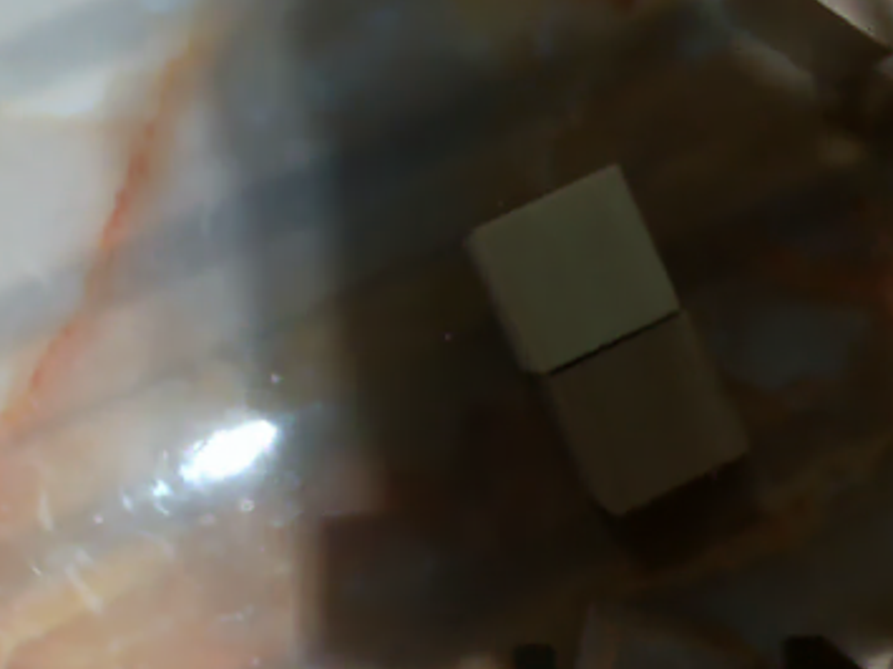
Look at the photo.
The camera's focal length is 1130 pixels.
Does the width of the block located at 569,265 exceed 1.7 centimeters?
[A] No
[B] Yes
Answer: B
Give me the range from the camera to the block located at 569,265.
[A] 10 centimeters
[B] 5 centimeters
[C] 21 centimeters
Answer: C
